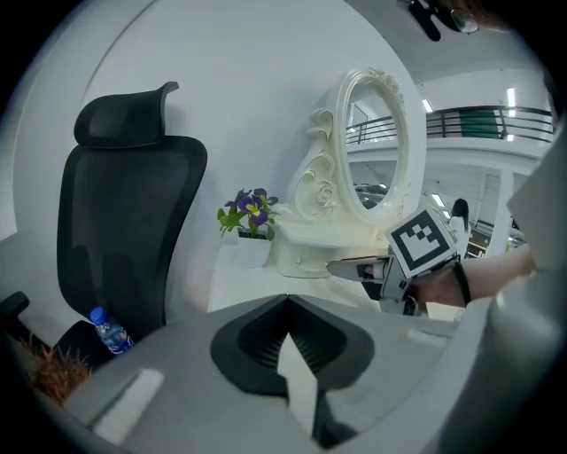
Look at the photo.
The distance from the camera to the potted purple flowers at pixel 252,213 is 8.8 inches.
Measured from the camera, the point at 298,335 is 3.4 inches away.
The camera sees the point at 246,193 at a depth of 8.8 inches.
